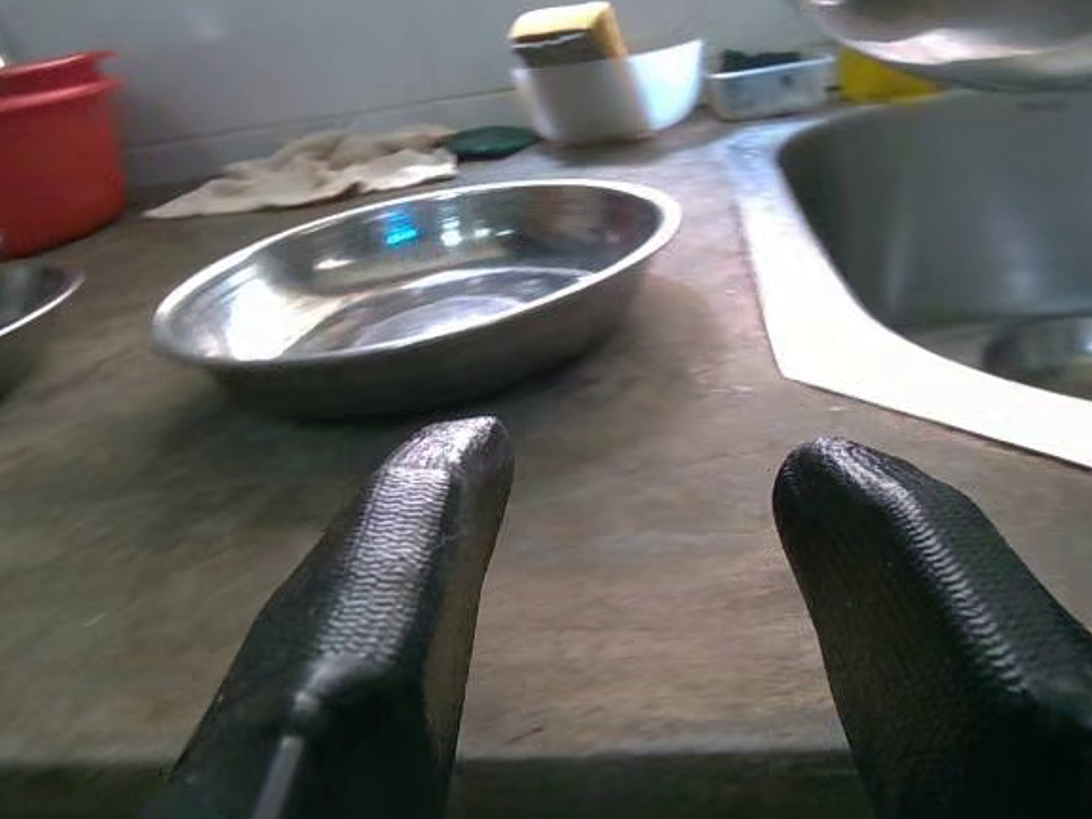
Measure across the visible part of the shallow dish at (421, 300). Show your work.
Real size ≈ 13.6 cm
Edges: (172, 356), (664, 247)
Size in pixels = √((664 − 172)² + (356 − 247)²) = 504 px
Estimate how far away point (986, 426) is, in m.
0.169
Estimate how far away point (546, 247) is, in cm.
29.9
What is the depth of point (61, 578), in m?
0.171
